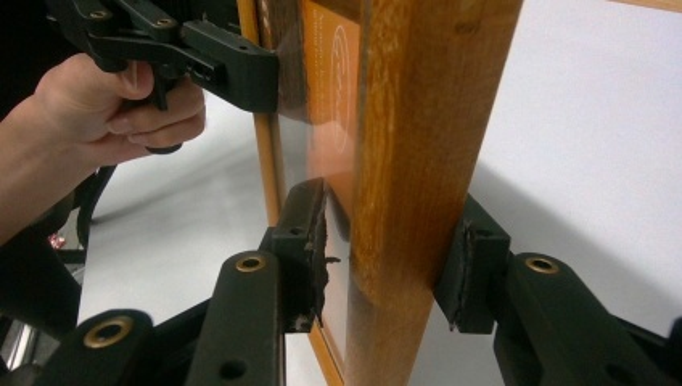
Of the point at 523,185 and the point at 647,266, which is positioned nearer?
the point at 647,266

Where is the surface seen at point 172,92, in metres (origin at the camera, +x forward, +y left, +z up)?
(0.193, 0.093, 0.056)

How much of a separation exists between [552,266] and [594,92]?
0.231 meters

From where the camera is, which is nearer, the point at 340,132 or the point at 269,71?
the point at 340,132

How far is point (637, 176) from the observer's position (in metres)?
0.188

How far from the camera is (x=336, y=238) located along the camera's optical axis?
94 millimetres

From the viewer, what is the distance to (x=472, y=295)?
77 mm

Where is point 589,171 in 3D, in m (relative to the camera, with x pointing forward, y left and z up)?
(0.200, -0.144, 0.012)

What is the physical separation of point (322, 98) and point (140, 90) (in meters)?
0.124

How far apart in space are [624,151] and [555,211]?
0.059m

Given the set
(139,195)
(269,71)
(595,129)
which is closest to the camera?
(269,71)

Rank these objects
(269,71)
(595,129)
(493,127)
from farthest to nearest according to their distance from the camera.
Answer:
(493,127), (595,129), (269,71)

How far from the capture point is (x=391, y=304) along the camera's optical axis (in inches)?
3.28

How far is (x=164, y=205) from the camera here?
31.5 centimetres

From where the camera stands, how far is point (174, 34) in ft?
0.431

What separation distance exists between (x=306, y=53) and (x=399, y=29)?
0.043m

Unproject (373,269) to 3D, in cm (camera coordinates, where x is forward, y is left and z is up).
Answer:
(7.6, -0.7, -1.7)

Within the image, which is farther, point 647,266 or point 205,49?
point 647,266

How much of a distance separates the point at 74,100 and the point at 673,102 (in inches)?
13.54

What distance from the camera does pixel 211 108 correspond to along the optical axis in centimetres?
41.6

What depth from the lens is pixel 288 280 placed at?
76 mm

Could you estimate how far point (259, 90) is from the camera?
122 mm

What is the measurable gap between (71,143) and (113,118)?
1.57 inches
